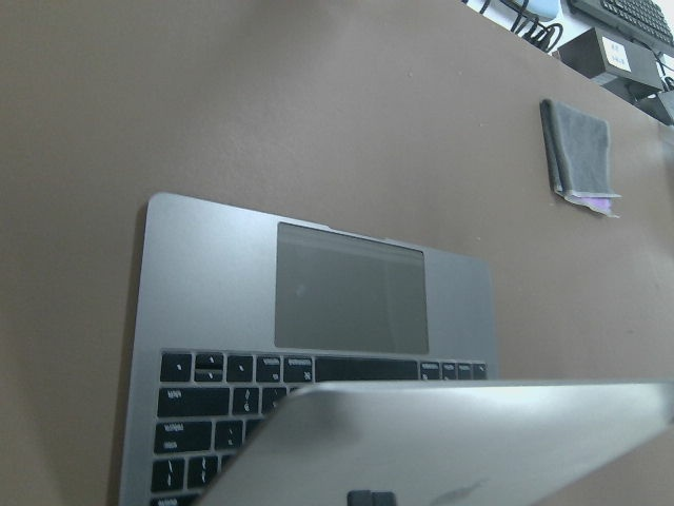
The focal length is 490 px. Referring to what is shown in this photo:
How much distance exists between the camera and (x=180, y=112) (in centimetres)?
32.0

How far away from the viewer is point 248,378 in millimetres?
299

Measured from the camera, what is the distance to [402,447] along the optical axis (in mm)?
203

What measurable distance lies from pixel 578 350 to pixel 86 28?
1.733 feet

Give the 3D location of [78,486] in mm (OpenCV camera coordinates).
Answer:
(-131, 117, 247)

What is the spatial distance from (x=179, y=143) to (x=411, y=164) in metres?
0.206

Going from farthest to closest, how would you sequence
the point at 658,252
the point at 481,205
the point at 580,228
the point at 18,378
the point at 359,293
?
the point at 658,252, the point at 580,228, the point at 481,205, the point at 359,293, the point at 18,378

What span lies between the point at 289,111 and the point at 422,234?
0.154m

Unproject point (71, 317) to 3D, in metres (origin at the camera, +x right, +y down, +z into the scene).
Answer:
(-0.142, 0.033, 0.261)

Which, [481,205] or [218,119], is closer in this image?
[218,119]

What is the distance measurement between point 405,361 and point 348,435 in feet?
0.649

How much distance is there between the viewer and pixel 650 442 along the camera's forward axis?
1.872 feet

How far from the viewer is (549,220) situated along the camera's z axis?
54.5 cm

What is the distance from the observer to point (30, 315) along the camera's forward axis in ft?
0.822

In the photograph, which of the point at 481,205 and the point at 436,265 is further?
the point at 481,205

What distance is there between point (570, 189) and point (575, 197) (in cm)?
2.3

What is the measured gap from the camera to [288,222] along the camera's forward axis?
340 mm

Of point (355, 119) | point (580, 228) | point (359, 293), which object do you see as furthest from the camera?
point (580, 228)

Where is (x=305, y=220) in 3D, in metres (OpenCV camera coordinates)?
(-0.022, -0.025, 0.348)

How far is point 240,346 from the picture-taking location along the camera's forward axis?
30.2cm

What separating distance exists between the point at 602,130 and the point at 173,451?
2.066 ft

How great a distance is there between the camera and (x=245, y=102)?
350 mm
